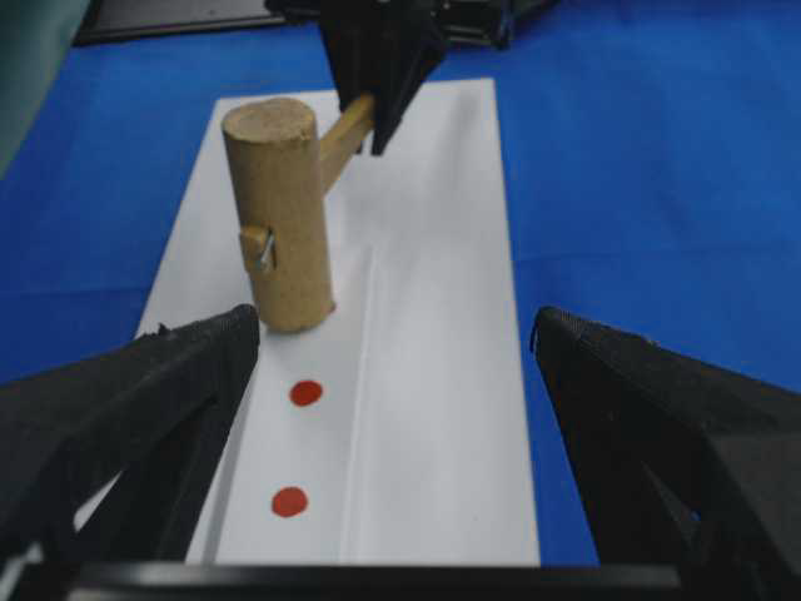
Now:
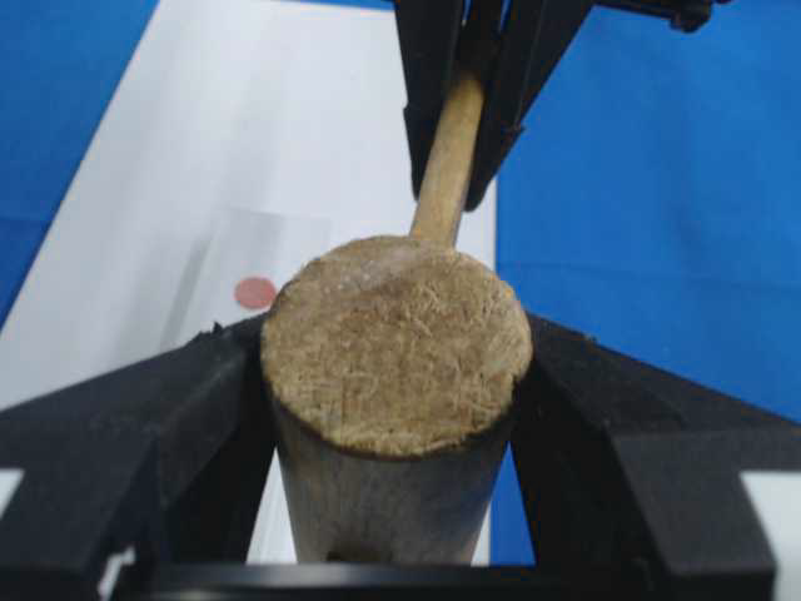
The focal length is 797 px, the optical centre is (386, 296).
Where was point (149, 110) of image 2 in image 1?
[218, 186]
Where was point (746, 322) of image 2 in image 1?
[749, 263]
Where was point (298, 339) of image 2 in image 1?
moved
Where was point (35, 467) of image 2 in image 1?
on the gripper
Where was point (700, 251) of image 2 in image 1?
[699, 214]
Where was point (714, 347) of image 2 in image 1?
[722, 287]
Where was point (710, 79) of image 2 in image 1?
[689, 79]
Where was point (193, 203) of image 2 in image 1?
hidden
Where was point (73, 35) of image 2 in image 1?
[147, 141]
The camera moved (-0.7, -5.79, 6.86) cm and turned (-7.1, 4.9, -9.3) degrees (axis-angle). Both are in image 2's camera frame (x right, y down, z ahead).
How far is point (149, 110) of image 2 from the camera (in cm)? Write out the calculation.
Match in image 1: (218, 186)
Lens distortion: small
Without the rotation = (218, 186) rotated by (7.1, -4.9, 9.3) degrees = (169, 47)
Disparity in y = 47 − 110 = -63 px
Pixels from centre = 47 − 296 = -249 px
Depth = (focal length × move down − pixels from centre × move ahead) ÷ disparity = (797 × (-5.79) − (-249) × 6.86) ÷ (-63) = (-4614.63 − (-1708.14)) ÷ (-63) = -2906.49 ÷ (-63) = 46.1 cm
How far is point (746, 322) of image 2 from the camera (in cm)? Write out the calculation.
Match in image 1: (749, 263)
Lens distortion: small
Without the rotation = (749, 263) rotated by (7.1, -4.9, 9.3) degrees = (681, 219)
Disparity in y = 219 − 322 = -103 px
Pixels from centre = 219 − 296 = -77 px
Depth = (focal length × move down − pixels from centre × move ahead) ÷ disparity = (797 × (-5.79) − (-77) × 6.86) ÷ (-103) = (-4614.63 − (-528.22)) ÷ (-103) = -4086.41 ÷ (-103) = 39.7 cm
